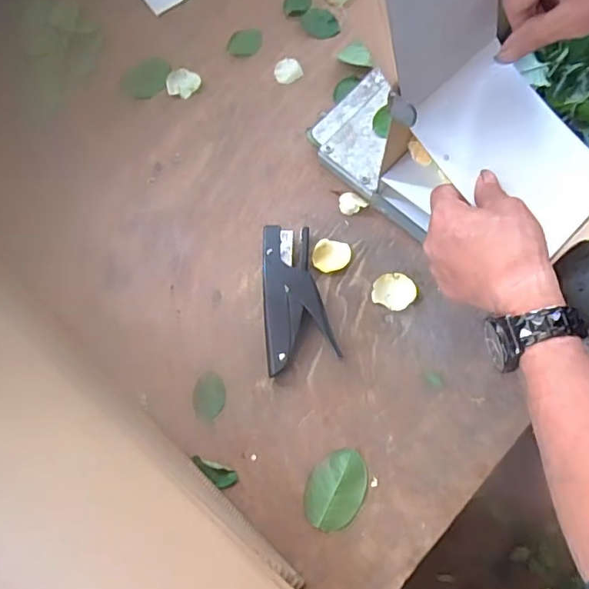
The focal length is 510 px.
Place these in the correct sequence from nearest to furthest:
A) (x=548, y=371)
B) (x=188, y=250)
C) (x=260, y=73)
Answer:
(x=548, y=371)
(x=188, y=250)
(x=260, y=73)

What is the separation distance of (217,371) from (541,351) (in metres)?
0.315

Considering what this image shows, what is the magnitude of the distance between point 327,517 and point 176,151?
0.424 metres

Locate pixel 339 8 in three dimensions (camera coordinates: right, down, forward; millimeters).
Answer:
(55, -348, 624)

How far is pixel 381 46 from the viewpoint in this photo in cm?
37.0

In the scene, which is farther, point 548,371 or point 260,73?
point 260,73

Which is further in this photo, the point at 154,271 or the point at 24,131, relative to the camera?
the point at 24,131

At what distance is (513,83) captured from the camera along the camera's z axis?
17.60 inches

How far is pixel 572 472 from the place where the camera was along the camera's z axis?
0.294m

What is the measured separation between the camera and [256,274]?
1.788 feet

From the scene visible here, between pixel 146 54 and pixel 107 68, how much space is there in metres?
0.051

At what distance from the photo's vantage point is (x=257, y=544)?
452mm

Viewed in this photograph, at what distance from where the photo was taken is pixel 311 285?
1.710 feet

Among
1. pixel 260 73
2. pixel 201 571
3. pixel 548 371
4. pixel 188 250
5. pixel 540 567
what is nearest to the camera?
pixel 548 371

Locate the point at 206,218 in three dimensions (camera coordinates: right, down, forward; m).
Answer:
(-0.097, -0.083, 0.564)

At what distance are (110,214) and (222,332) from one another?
190mm

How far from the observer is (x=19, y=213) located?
574mm

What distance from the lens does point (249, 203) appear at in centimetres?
56.8

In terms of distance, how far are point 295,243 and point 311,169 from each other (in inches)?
3.66

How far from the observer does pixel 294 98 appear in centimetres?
60.1

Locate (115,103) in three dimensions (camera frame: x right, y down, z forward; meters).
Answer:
(-0.215, -0.230, 0.618)

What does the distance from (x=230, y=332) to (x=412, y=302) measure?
191 mm

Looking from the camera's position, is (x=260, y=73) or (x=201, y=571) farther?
(x=260, y=73)
